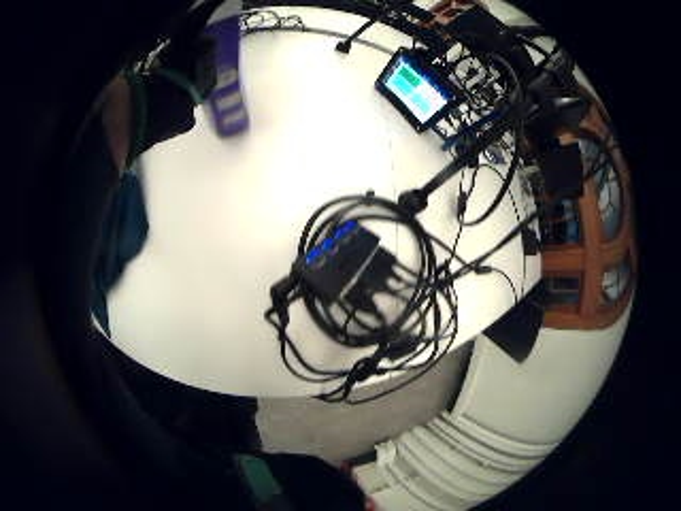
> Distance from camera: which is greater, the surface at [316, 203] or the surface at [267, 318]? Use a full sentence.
Between the surface at [316, 203] and the surface at [267, 318], the greater distance from the camera belongs to the surface at [316, 203].
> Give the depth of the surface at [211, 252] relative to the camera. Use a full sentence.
Along the camera's viewing axis, the surface at [211, 252] is 129mm out.
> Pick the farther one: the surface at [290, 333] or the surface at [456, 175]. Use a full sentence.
Out of the surface at [290, 333] and the surface at [456, 175], the one further from the camera is the surface at [456, 175].
